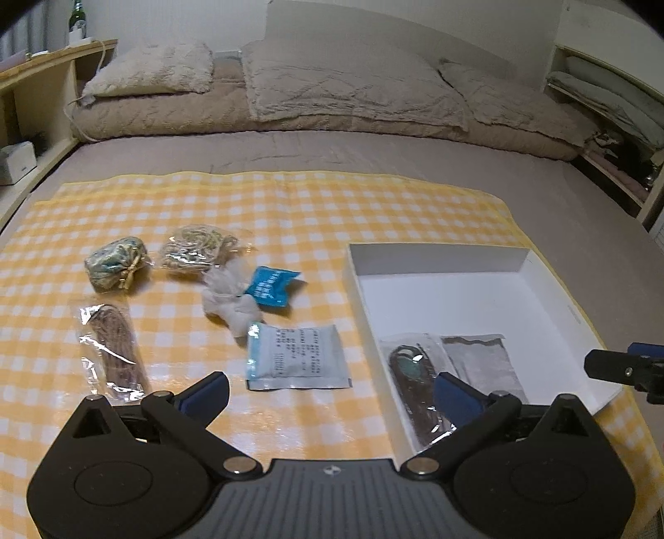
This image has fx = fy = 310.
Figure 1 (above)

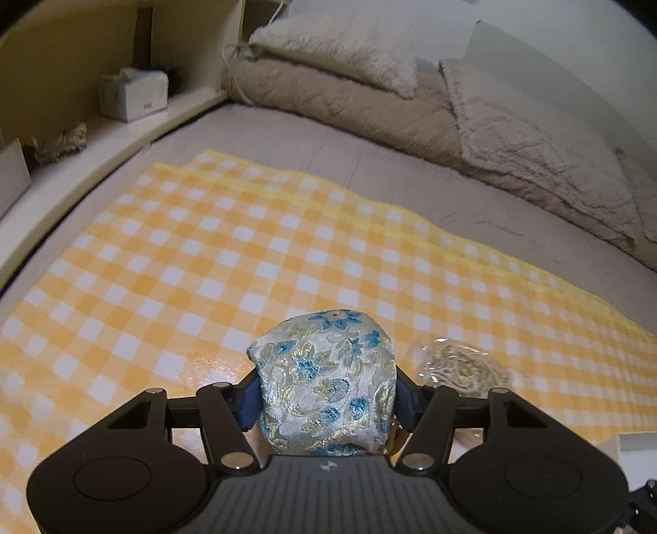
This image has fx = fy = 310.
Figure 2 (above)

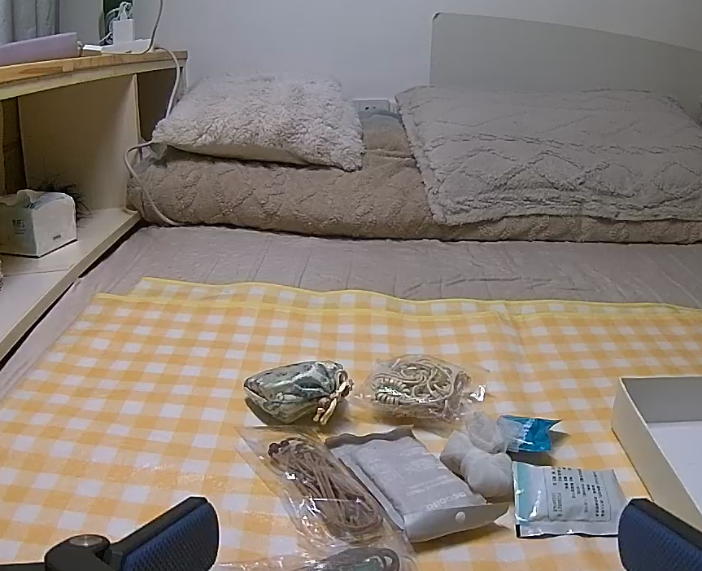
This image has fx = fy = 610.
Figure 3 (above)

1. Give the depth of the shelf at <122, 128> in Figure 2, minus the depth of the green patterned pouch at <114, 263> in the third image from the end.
2.7 inches
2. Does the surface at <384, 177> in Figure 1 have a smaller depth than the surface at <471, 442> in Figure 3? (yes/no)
No
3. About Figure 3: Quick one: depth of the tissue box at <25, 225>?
~31.9 inches
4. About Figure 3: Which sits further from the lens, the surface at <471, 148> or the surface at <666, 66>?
The surface at <666, 66>
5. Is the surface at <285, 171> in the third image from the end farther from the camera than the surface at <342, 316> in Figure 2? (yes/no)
Yes
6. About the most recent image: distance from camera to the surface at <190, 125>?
~40.2 inches
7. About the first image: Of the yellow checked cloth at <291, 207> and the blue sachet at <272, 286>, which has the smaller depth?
The blue sachet
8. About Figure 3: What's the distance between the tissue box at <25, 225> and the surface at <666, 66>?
~55.9 inches
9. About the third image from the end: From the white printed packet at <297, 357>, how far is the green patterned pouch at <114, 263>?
~9.3 inches
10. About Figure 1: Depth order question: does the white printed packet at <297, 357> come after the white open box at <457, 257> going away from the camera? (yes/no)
No
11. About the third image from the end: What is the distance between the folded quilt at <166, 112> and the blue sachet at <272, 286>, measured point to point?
~25.4 inches
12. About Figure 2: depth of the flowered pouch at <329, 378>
~4.7 inches
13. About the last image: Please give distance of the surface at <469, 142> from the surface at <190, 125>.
~19.7 inches
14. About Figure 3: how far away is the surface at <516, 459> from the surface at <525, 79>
~42.8 inches
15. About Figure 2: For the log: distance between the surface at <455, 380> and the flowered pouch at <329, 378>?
~5.6 inches
